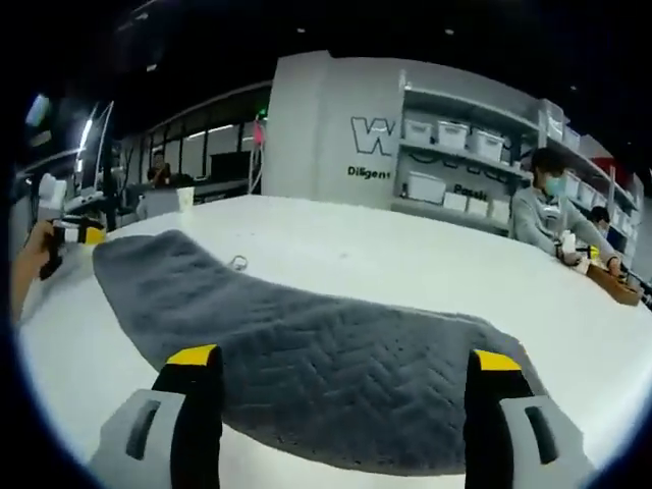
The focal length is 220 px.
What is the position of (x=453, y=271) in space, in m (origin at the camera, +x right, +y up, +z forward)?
(0.216, -0.034, 0.361)

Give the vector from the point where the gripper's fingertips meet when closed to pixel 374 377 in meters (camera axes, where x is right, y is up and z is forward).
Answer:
(0.015, -0.034, 0.008)

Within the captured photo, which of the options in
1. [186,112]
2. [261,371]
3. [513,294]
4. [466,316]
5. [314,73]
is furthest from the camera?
[186,112]

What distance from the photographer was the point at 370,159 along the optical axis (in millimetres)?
2375

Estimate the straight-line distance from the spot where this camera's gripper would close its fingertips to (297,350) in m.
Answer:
0.053

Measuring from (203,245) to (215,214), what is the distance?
0.970 feet

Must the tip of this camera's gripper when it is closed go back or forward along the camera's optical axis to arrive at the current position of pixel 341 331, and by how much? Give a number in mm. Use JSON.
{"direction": "forward", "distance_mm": 51}

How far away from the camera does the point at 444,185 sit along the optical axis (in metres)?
1.909

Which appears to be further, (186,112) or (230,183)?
(186,112)

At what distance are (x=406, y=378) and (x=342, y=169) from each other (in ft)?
8.558

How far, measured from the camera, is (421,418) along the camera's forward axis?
0.332 feet

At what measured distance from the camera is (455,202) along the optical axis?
1.855 m

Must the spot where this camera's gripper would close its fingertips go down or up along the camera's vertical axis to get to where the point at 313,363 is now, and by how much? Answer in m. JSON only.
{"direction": "down", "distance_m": 0.026}

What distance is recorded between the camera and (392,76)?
1.914 m

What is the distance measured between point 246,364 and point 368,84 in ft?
9.507

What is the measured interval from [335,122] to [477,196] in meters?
1.934

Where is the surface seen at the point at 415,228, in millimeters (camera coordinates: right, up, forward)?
(244, 78, 650)

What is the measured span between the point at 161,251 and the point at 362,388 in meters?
0.292

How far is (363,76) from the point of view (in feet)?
6.535

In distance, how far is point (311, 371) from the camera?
13.7 centimetres

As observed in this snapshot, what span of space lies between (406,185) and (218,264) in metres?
2.163

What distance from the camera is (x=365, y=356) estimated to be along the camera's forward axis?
0.155 m

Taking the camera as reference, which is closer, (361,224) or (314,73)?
(361,224)

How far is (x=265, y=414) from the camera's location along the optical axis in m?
0.100

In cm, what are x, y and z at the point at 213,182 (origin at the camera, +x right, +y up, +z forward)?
(-145.9, 82.8, 212.7)

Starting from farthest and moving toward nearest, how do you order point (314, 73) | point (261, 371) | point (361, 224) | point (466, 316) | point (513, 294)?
1. point (314, 73)
2. point (361, 224)
3. point (513, 294)
4. point (466, 316)
5. point (261, 371)

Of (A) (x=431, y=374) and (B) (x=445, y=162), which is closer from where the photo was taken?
(A) (x=431, y=374)
